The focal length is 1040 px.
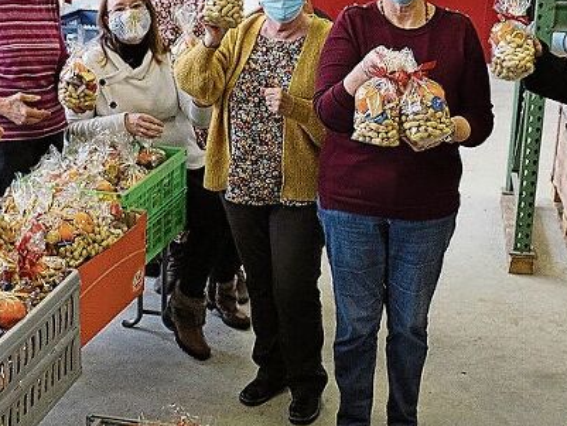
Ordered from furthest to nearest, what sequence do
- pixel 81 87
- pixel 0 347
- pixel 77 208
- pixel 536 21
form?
pixel 536 21 > pixel 81 87 > pixel 77 208 > pixel 0 347

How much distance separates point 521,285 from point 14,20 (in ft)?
8.27

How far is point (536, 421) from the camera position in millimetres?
3432

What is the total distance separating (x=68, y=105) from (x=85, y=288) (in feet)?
2.97

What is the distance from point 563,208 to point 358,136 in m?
3.07

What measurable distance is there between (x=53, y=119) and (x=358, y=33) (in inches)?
48.1

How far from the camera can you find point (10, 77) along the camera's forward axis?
131 inches

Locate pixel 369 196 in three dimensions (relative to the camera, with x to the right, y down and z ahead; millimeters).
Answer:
(231, -45, 2791)

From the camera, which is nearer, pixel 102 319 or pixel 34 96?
pixel 102 319

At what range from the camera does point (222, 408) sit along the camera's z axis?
3457 mm

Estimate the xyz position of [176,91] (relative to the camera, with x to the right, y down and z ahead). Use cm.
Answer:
(-37, -42, 362)

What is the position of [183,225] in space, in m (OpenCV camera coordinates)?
(-0.36, 0.05, 3.74)

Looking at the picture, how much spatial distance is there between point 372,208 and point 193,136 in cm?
111

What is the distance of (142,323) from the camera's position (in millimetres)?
4095

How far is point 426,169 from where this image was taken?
2772 mm

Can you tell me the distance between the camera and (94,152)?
3.22m

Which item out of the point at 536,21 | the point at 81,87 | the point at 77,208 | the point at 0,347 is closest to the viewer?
the point at 0,347

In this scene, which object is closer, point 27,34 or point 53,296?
point 53,296

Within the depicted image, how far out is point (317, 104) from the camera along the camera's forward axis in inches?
109

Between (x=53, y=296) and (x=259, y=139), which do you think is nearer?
(x=53, y=296)

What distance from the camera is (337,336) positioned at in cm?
305

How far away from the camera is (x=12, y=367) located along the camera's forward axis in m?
2.15

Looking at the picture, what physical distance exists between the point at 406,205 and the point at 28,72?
1359 millimetres
